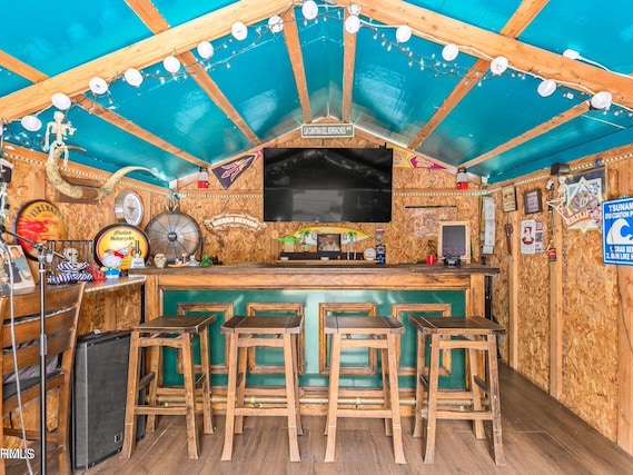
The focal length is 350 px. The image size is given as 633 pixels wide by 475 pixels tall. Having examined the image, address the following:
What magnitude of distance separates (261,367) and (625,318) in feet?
8.47

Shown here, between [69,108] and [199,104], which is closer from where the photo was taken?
[69,108]

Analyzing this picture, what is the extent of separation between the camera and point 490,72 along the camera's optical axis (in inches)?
88.3

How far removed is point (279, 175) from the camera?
14.4ft

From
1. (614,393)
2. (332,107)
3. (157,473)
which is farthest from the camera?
(332,107)

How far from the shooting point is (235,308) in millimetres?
2750

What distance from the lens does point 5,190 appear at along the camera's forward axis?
7.23 ft

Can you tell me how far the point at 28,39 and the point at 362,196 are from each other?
3.40m

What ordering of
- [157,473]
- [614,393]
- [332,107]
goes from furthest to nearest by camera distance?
[332,107] → [614,393] → [157,473]

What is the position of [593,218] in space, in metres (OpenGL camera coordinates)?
(2.06, 0.14, -2.63)

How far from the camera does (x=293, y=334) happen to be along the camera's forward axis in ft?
7.78

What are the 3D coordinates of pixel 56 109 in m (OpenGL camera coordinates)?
(-1.71, 0.84, -2.24)

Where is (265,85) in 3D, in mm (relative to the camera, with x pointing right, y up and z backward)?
(-445, 1319, -2999)

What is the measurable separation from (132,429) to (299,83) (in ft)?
9.75

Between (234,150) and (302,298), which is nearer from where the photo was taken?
(302,298)

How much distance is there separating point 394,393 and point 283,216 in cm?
278

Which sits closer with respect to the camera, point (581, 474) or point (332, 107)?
point (581, 474)

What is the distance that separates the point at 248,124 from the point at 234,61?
1.35 metres

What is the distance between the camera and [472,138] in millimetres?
3537

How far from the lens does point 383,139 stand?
4725mm

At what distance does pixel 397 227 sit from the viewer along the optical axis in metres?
4.79

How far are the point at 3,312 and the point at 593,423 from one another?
149 inches

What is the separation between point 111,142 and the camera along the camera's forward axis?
301cm
